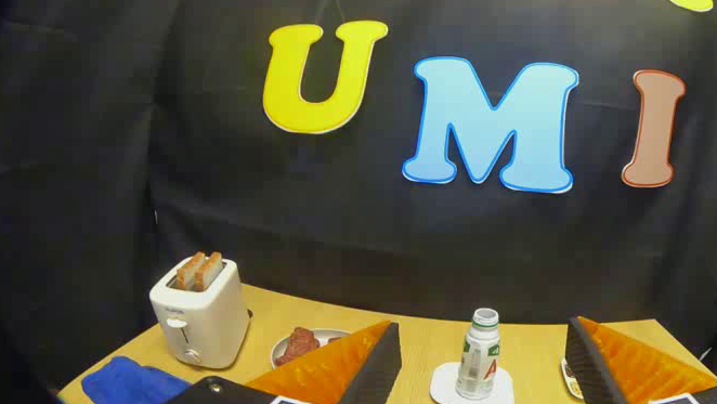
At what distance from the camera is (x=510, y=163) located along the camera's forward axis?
25.14 inches

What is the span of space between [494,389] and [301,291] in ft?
1.743

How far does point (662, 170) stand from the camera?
0.529 m

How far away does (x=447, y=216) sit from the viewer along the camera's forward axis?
0.707m

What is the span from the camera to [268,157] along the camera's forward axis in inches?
32.60

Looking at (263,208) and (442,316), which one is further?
(263,208)

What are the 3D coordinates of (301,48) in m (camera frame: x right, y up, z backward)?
(-0.160, 0.396, -0.758)

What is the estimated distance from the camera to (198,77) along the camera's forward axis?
0.883m

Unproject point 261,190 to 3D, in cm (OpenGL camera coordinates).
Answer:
(-24.0, 3.0, -85.0)

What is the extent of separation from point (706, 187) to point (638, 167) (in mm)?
193

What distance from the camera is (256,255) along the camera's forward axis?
0.898m

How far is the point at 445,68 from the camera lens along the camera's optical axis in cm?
65.3

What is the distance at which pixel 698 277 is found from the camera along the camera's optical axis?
0.522 m

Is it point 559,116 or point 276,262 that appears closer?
point 559,116

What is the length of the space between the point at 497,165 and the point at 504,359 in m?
0.449

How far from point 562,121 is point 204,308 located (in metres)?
0.754

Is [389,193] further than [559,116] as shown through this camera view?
Yes
